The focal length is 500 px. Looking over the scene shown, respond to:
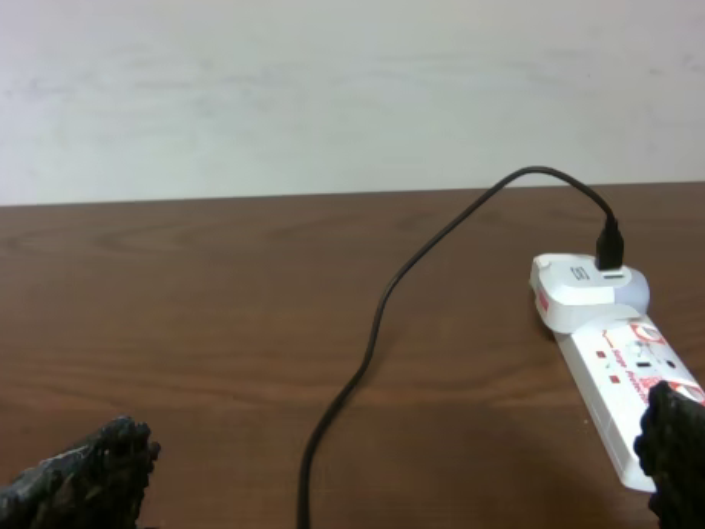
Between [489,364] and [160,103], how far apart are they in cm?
47.5

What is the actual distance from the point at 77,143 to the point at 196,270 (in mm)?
272

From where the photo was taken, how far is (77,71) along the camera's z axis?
22.57 inches

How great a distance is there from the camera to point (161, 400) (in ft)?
1.117

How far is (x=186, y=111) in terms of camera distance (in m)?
0.588

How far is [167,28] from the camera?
1.784ft

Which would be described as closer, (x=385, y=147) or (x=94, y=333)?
(x=94, y=333)

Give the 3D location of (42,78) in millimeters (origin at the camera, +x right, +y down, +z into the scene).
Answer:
(-353, -212, 580)

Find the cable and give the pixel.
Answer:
[356, 382]

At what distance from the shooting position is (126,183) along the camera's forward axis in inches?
25.22

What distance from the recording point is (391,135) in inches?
23.12

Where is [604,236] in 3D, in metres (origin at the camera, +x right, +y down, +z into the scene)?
(0.171, -0.019, 0.327)

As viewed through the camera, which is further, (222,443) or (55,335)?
(55,335)

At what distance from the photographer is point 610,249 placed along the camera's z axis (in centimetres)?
32.6

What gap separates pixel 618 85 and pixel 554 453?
443 millimetres

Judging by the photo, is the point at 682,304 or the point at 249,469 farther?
the point at 682,304

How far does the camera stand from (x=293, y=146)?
1.974ft

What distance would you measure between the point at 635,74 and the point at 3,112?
28.70 inches
